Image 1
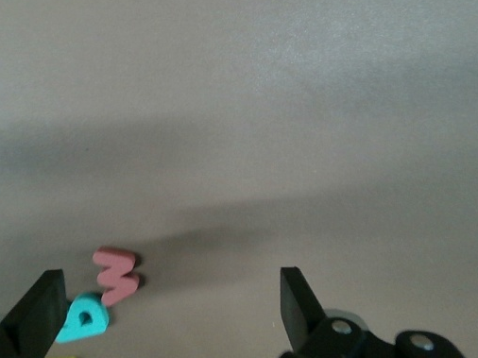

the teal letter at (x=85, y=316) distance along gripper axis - 6.1 centimeters
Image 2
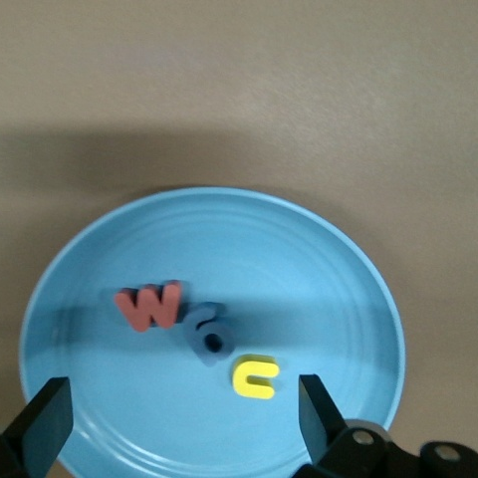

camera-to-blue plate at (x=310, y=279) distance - 20.4 centimeters
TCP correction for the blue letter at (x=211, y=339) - right: 1.1 centimeters and up: 0.1 centimeters
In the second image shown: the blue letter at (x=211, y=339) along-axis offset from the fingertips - 4.6 centimeters
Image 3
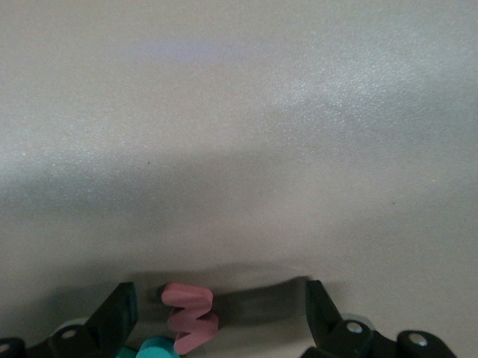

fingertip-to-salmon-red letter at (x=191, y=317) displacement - left: 1.4 centimeters, down: 0.6 centimeters and back: 2.2 centimeters
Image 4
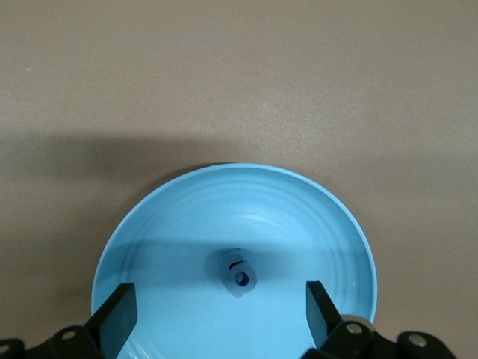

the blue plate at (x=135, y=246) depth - 19.9 centimeters
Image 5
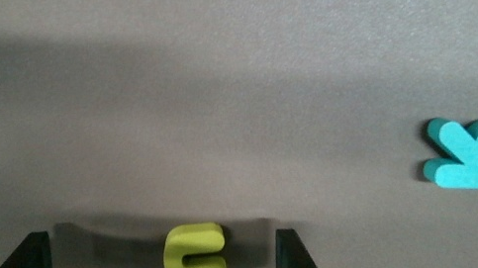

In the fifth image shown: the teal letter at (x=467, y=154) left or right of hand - right
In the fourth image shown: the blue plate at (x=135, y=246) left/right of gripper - left
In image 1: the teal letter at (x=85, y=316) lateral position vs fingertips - left: 6.0 centimeters
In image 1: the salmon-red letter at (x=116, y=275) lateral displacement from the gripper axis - left: 3.8 centimeters
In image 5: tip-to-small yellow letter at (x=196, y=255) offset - right: 1.4 centimeters, down: 0.3 centimeters and back: 1.1 centimeters
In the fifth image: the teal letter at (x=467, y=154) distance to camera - 14.1 centimeters
